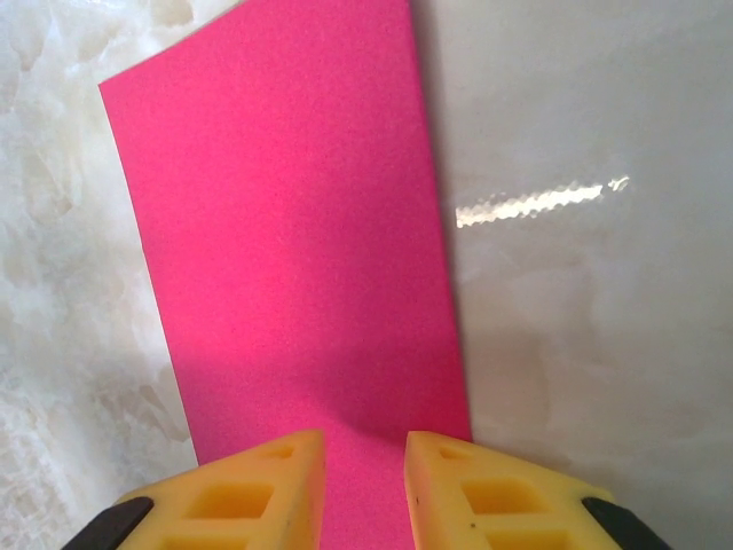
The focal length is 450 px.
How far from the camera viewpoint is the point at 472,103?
67mm

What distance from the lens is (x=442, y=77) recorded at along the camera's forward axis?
69mm

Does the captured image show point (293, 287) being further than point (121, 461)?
No

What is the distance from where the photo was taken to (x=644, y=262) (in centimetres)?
6.0

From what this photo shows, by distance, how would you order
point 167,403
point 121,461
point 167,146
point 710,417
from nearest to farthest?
point 710,417 → point 167,146 → point 167,403 → point 121,461

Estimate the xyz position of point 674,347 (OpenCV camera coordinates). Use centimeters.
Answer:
(4.2, 0.9, 6.1)

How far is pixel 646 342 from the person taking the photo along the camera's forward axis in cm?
6.2

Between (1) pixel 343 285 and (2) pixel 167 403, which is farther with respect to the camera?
(2) pixel 167 403

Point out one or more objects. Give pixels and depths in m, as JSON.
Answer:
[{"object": "sheet", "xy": [298, 229], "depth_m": 0.093}]

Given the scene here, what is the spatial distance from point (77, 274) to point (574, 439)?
161mm

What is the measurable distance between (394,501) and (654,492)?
5.1 cm

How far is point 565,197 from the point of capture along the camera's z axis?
2.51 inches

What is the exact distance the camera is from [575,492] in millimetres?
65

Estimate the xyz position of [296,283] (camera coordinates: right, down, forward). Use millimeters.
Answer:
(-15, 1, 97)

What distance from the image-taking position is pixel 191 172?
107 millimetres

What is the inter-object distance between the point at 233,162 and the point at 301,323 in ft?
0.13

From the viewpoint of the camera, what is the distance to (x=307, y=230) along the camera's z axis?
9.2 cm

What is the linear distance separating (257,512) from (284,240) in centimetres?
5.2
